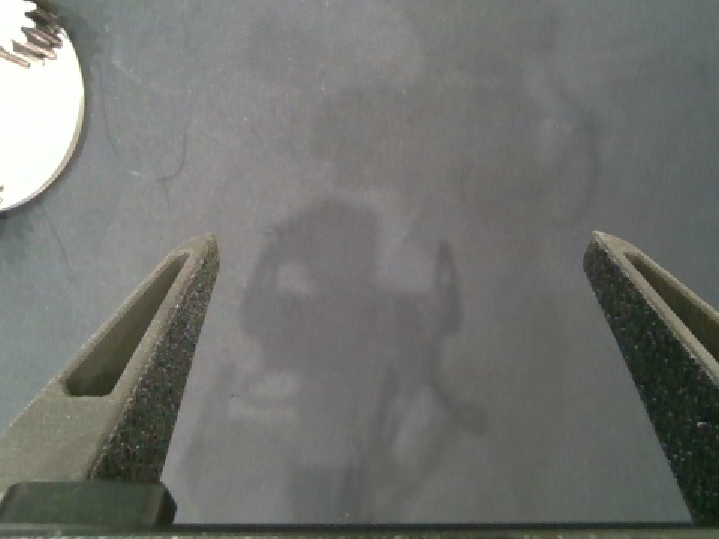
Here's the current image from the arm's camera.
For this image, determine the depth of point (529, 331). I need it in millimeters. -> 302 millimeters
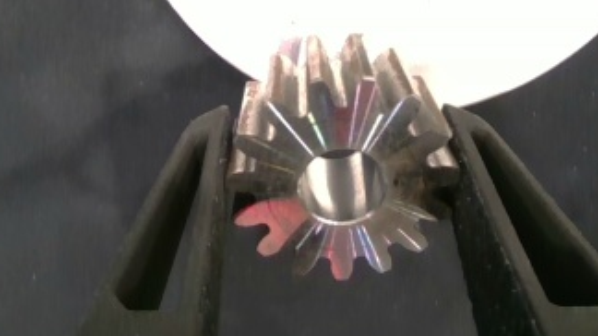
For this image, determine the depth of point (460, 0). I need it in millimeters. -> 149 millimeters
